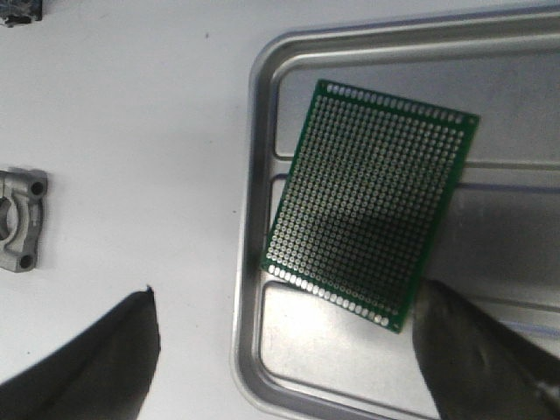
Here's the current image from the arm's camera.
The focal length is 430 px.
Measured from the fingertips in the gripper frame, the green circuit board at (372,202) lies three centimetres to the right, one centimetre up and five centimetres forward.
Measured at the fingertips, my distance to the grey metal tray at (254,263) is seven centimetres.
